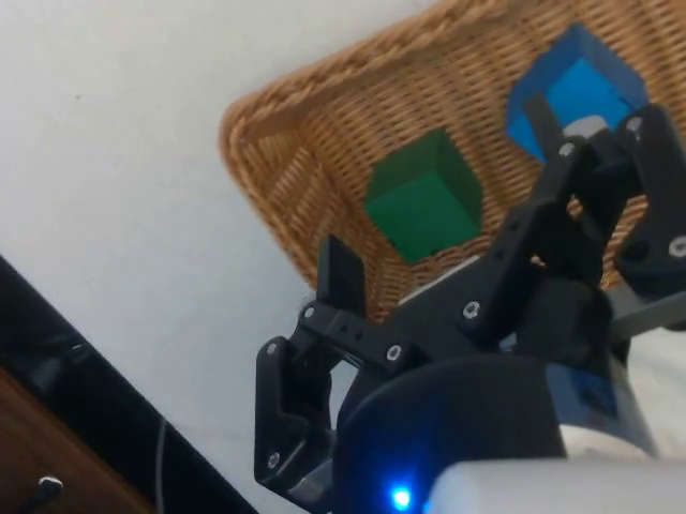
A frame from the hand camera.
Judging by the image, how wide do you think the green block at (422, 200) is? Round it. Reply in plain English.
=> Just about 7 cm.
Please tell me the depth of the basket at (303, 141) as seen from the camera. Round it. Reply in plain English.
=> Approximately 42 cm.
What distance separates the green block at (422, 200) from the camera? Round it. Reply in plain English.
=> About 36 cm.
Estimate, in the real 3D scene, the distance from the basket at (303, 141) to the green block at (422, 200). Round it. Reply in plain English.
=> It comes to 10 cm.
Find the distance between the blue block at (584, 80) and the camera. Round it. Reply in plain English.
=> Its depth is about 31 cm.
